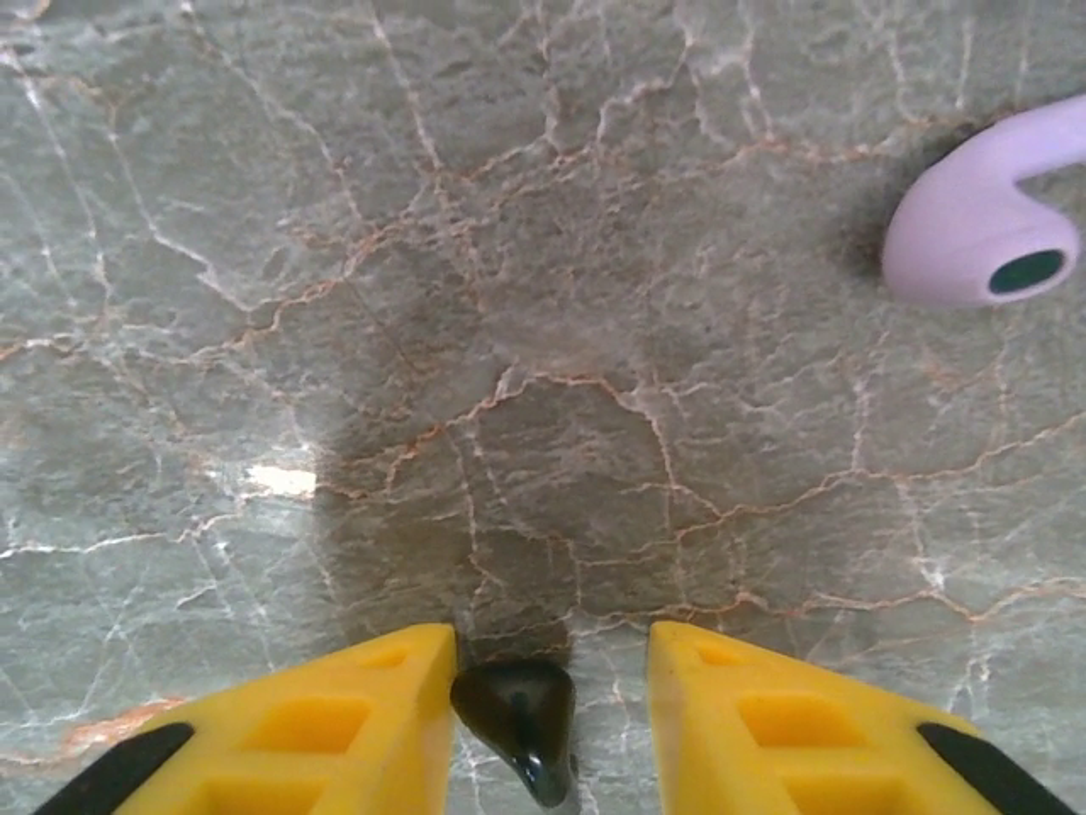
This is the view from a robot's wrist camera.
<question>If I'm looking through this camera, how far away is the black earbud @ 518,705?</question>
<answer>Depth: 8.5 centimetres.</answer>
<question>Does the black earbud @ 518,705 measure less than 3 centimetres from side to side?</question>
<answer>yes</answer>
<question>What's the depth to the lilac earbud @ 991,228?</question>
<answer>The depth is 5.9 centimetres.</answer>
